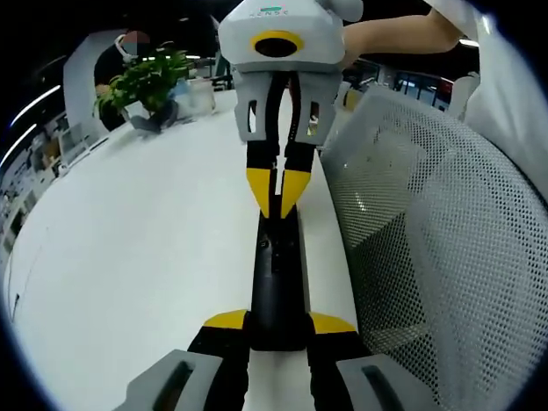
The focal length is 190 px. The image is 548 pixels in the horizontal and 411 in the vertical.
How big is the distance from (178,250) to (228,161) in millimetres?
180

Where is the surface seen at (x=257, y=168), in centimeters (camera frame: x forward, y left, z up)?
(15.7, 1.4, 3.2)

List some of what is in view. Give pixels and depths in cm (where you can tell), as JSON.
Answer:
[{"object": "slim black remote", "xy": [277, 275], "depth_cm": 13.7}, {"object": "white table", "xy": [132, 256], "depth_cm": 15.6}, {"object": "potted plant", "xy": [148, 77]}]

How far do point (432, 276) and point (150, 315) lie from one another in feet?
0.810

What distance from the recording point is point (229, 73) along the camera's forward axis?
56.81 inches

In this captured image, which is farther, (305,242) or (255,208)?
(255,208)

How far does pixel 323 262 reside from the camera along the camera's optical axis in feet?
0.518

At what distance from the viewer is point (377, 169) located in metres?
0.198

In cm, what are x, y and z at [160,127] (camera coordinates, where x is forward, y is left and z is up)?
(47.6, 36.2, 25.4)

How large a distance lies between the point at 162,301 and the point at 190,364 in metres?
0.103

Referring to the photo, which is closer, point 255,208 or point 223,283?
point 223,283

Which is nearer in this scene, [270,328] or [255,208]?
[270,328]

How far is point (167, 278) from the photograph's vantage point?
142 millimetres

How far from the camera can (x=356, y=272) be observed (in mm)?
169

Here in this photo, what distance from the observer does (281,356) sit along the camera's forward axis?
3.87 inches

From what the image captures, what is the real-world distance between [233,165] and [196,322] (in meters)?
0.232

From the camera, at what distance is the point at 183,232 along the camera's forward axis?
0.605 ft

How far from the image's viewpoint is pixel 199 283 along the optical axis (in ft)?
0.465
